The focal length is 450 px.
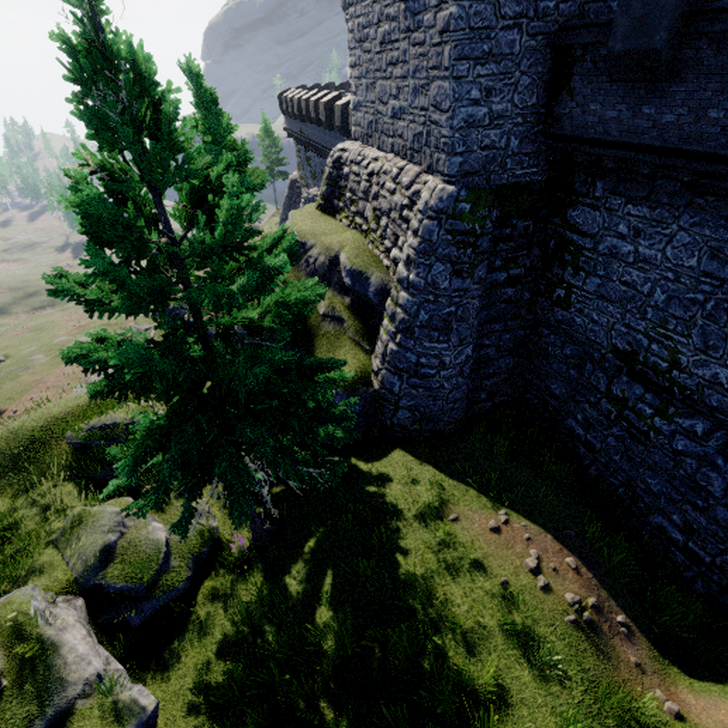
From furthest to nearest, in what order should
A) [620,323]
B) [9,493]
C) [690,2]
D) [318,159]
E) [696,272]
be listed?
[318,159] → [9,493] → [620,323] → [696,272] → [690,2]

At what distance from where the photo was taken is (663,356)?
39.9 feet

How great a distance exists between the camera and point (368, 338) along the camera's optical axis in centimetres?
1692

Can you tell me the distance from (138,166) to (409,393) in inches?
407

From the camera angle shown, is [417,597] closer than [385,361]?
Yes

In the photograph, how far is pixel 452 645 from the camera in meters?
9.83

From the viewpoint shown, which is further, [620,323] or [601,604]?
[620,323]

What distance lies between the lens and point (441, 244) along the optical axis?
13.1m

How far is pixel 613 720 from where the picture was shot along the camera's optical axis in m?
8.80

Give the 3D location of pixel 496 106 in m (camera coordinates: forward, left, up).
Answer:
(12.20, -3.66, 7.18)

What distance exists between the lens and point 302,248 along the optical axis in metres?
19.4

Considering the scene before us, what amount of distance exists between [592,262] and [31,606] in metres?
16.3

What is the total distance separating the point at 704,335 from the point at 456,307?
609 cm

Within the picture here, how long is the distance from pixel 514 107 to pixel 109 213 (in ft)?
36.8

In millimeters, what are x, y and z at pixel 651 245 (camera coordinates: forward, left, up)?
(11567, -7314, 3061)

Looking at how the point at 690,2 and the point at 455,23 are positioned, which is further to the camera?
the point at 455,23

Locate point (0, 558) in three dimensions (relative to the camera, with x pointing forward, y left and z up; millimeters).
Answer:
(12073, 9718, -5146)

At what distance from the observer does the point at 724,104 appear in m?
8.83

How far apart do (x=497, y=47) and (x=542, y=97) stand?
206cm

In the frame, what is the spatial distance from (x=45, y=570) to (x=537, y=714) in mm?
11354

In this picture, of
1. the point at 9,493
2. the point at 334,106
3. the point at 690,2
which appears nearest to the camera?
the point at 690,2

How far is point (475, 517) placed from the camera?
12359 millimetres

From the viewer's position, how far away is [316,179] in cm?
3977
